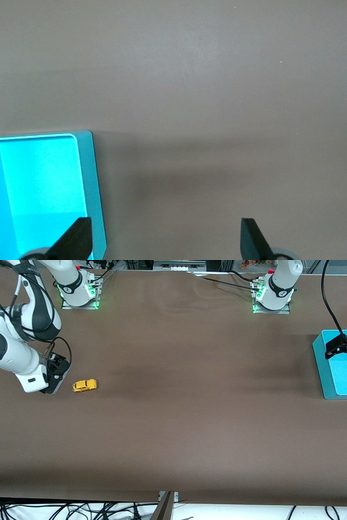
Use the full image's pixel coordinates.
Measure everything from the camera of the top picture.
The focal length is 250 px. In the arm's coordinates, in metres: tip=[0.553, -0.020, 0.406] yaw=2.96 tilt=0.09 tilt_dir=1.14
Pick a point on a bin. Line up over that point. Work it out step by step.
Bin: at (94, 190)
Spot straight below the gripper: (183, 123)
Error right in the picture ≈ -0.200 m
Error up in the picture ≈ -0.142 m
Picture right, in the arm's axes = (cos(yaw), sin(yaw)) = (cos(2.96), sin(2.96)) = (-0.984, 0.181)
Picture up, in the arm's axes = (-sin(yaw), cos(yaw)) = (-0.181, -0.984)
Move = error right · picture right + error up · picture up = -0.200 · (-0.984, 0.181) + (-0.142) · (-0.181, -0.984) = (0.223, 0.104) m
New position = tip + move = (0.553, -0.020) + (0.223, 0.104) = (0.776, 0.084) m
Distance to move = √(0.223² + 0.104²) = 0.246 m
Lined up before moving (within 0.02 m)? 0.246 ≥ 0.02, so no
